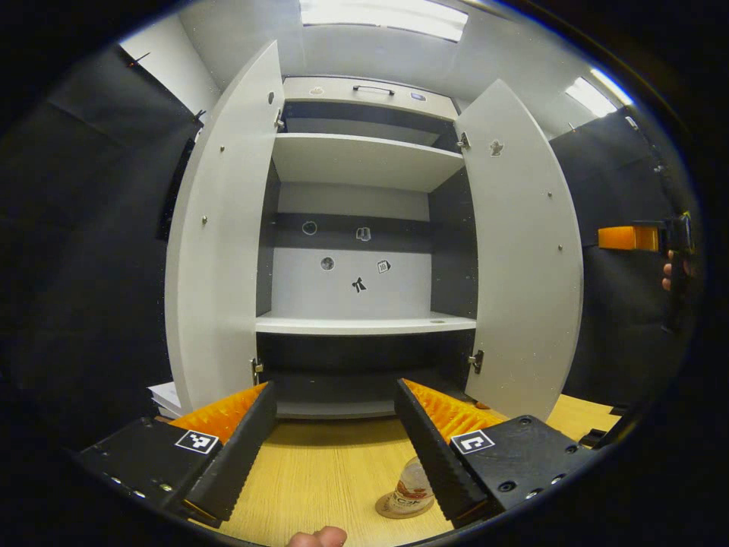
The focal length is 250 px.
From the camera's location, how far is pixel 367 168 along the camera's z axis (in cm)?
60.5

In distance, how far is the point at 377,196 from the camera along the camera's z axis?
0.731 meters

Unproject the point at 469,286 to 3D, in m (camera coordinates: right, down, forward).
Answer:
(0.253, 0.033, 0.544)

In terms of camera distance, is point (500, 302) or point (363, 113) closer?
point (500, 302)

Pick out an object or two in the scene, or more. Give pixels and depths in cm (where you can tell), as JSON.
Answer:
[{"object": "bottle", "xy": [414, 486]}, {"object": "bench", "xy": [324, 471]}, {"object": "open cabinet", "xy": [357, 250], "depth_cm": 70.7}]

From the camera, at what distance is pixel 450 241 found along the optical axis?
0.634 m

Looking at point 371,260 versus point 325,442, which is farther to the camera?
point 371,260

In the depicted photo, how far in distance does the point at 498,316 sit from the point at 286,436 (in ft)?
1.876

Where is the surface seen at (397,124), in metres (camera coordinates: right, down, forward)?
(0.110, -0.490, 0.582)

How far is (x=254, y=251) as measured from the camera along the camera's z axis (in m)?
0.370

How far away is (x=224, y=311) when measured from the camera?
24.2 cm

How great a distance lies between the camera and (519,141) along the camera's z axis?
323mm

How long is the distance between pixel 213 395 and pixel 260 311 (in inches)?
13.97

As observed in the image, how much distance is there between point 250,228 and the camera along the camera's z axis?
34.3 centimetres

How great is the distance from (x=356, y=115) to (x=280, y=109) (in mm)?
214

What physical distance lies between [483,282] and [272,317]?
48.6cm

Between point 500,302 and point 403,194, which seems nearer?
point 500,302

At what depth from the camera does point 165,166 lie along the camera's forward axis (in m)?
0.627
